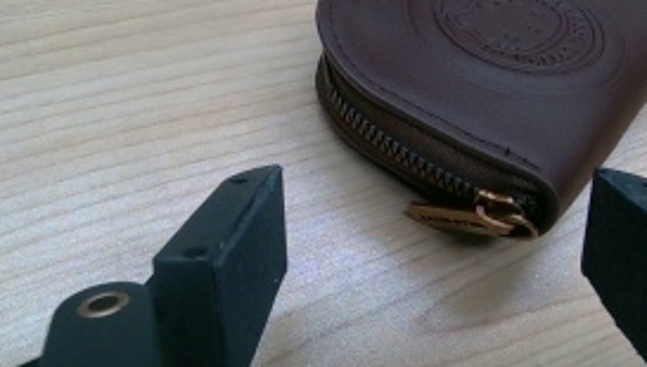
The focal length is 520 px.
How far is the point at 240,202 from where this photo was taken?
0.278 feet

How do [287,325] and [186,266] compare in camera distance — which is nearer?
[186,266]

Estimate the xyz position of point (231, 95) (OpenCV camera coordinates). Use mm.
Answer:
(-27, -26, 157)

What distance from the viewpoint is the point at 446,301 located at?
123mm

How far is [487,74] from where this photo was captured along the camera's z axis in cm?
12.3

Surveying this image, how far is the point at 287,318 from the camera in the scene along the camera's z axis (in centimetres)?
12.0

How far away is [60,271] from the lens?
125 mm

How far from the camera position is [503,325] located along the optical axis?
0.120m

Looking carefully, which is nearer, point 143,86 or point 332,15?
point 332,15

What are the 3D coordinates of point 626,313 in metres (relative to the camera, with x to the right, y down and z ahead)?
(0.051, 0.022, 0.082)

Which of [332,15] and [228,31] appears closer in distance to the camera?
[332,15]

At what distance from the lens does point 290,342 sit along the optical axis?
117 millimetres

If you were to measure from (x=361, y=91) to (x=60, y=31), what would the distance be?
0.344 ft

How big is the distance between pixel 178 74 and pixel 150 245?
0.057m

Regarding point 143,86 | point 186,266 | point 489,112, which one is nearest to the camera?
point 186,266

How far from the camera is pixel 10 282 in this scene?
12.3 centimetres

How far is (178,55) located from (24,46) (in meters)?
0.044

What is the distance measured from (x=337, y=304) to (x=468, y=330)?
0.031 meters

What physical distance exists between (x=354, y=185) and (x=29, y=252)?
0.079 metres

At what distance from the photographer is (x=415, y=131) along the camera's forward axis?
0.117m

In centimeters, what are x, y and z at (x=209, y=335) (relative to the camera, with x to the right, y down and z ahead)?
(-1.5, 2.0, 7.2)

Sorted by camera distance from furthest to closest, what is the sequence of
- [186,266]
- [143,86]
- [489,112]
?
[143,86]
[489,112]
[186,266]
